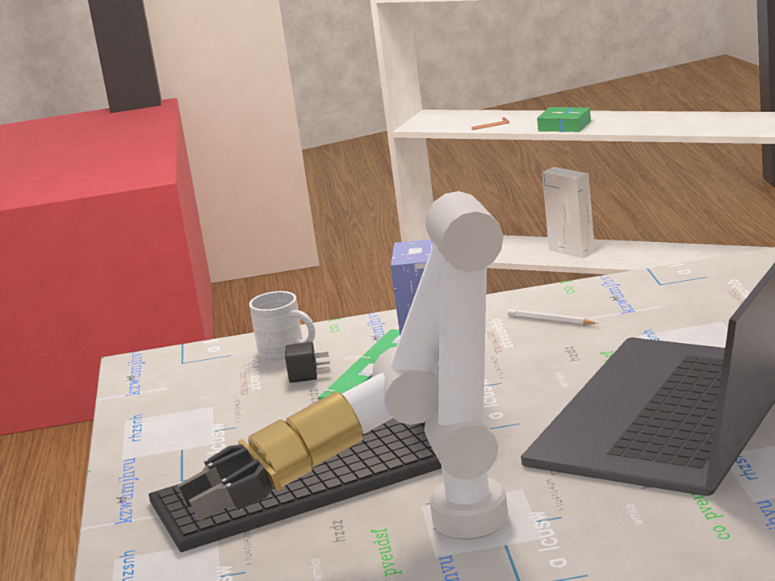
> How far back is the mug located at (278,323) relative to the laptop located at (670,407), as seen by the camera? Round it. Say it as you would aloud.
twenty-eight centimetres
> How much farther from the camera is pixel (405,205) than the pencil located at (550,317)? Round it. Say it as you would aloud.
one hundred sixteen centimetres
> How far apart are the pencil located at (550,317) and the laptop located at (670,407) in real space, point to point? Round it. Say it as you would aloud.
thirty-three centimetres
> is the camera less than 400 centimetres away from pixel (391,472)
yes
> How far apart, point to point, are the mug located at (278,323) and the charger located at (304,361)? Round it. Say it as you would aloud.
nine centimetres
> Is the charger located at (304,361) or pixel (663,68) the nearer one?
the charger located at (304,361)
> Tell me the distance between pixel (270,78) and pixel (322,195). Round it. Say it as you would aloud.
eighty centimetres
